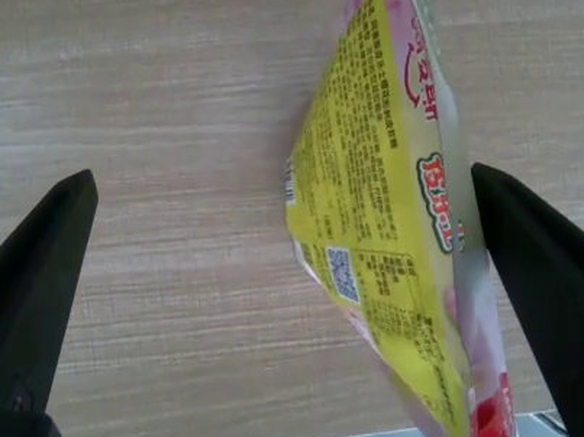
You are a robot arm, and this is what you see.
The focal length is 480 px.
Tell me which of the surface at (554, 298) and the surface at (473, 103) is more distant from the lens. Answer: The surface at (473, 103), by depth.
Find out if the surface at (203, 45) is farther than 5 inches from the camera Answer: yes
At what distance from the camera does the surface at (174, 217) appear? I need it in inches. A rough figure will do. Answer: Roughly 11 inches.
